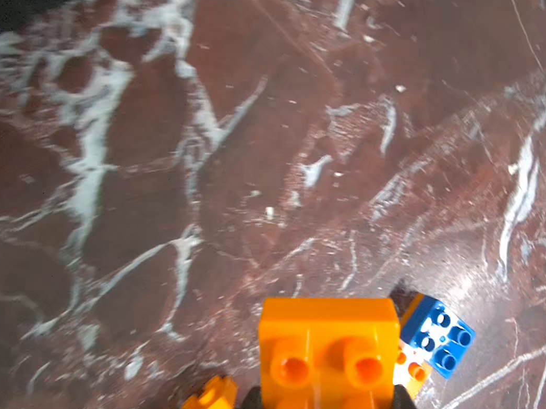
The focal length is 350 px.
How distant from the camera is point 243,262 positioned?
0.23 meters

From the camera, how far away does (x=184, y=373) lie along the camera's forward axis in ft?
0.74

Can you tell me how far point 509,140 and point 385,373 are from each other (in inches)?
9.31

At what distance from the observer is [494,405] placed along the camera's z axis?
223mm

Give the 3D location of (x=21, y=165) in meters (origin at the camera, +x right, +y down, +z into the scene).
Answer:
(-0.147, -0.022, 0.234)

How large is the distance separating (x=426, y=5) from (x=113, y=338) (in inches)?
11.78

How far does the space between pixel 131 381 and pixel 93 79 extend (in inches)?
6.89

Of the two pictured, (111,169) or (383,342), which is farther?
(111,169)

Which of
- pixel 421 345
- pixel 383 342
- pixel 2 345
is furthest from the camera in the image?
pixel 2 345

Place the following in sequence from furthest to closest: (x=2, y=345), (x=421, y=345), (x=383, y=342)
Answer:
(x=2, y=345) → (x=421, y=345) → (x=383, y=342)

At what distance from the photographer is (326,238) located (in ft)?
0.76

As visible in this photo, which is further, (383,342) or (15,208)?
(15,208)

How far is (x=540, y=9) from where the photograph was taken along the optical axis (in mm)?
247

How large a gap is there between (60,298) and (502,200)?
29.6 cm

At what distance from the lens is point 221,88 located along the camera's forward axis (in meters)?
0.24

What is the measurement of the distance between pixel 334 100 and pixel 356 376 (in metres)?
0.20

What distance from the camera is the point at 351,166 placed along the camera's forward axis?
0.773 ft

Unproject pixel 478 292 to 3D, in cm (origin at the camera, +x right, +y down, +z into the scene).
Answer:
(14.6, 5.9, 22.9)

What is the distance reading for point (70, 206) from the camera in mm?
232

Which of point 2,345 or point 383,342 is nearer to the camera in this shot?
point 383,342

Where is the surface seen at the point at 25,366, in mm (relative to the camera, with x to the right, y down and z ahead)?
(-139, 87, 225)

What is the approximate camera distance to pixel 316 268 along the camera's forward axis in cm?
23.0

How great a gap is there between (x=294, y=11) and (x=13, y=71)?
0.18 meters
